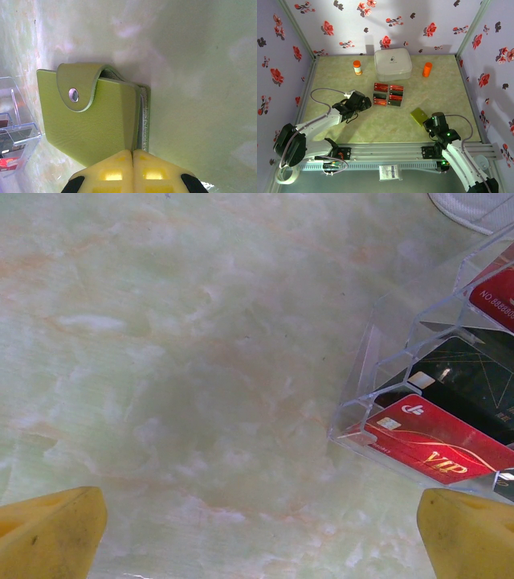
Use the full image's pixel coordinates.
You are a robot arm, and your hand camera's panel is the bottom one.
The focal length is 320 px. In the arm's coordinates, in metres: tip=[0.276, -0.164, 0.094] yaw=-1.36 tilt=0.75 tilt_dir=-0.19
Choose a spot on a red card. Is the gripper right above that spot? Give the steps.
Red card: pixel (438, 446)
Spot straight below the gripper: (211, 463)
Error right in the image ≈ 0.125 m
Error up in the image ≈ 0.009 m
Image right, in the arm's axes = (cos(yaw), sin(yaw)) = (cos(-1.36), sin(-1.36)) = (0.209, -0.978)
Image up, in the arm's axes = (-sin(yaw), cos(yaw)) = (0.978, 0.209)
Move = error right · image right + error up · image up = 0.125 · (0.209, -0.978) + 0.009 · (0.978, 0.209) = (0.035, -0.120) m
Goal = tip + move = (0.276, -0.164) + (0.035, -0.120) = (0.311, -0.284) m
Distance to move = √(0.035² + (-0.120)²) = 0.125 m
Lined up (within 0.02 m)? 0.125 ≥ 0.02, so no
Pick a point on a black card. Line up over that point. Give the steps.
Black card: pixel (465, 382)
Spot straight below the gripper: (211, 463)
Error right in the image ≈ 0.114 m
Error up in the image ≈ 0.042 m
Image right, in the arm's axes = (cos(yaw), sin(yaw)) = (cos(-1.36), sin(-1.36)) = (0.209, -0.978)
Image up, in the arm's axes = (-sin(yaw), cos(yaw)) = (0.978, 0.209)
Move = error right · image right + error up · image up = 0.114 · (0.209, -0.978) + 0.042 · (0.978, 0.209) = (0.065, -0.103) m
Goal = tip + move = (0.276, -0.164) + (0.065, -0.103) = (0.341, -0.267) m
Distance to move = √(0.065² + (-0.103)²) = 0.122 m
Lined up before moving (within 0.02 m)? 0.122 ≥ 0.02, so no
